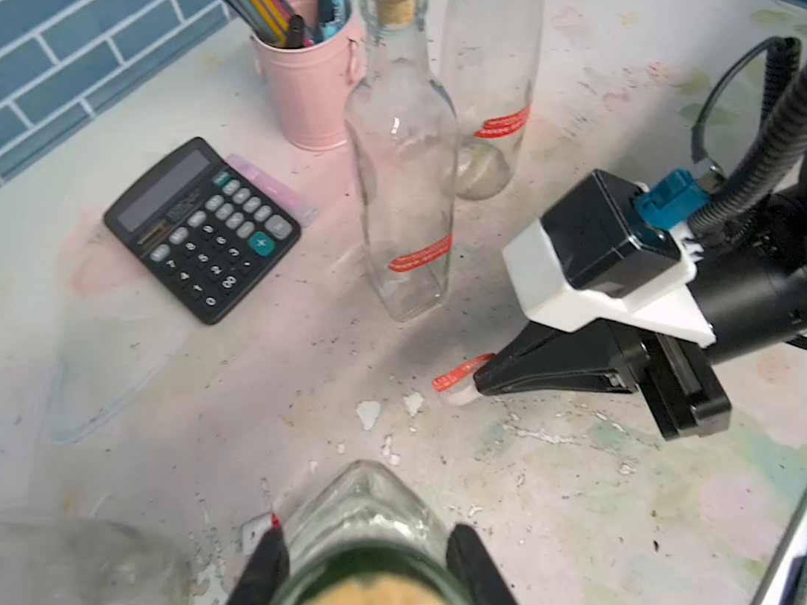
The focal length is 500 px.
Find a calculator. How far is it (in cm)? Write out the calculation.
Location: (203, 229)
Edge pixels: (147, 172), (258, 281)
Size in the image = sqrt((258 - 147)^2 + (281 - 172)^2) = 156 px
Real size: about 14.7 cm
Distance from the camera = focal length * real size / size in the image = 500 * 14.7 / 156 = 47.1 cm
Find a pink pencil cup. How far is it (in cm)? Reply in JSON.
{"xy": [312, 75], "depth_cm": 44.3}
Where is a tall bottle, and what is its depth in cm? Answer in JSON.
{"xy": [495, 4], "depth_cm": 32.3}
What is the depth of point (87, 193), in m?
0.516
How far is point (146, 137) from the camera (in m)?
0.546
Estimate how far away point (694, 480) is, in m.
0.337
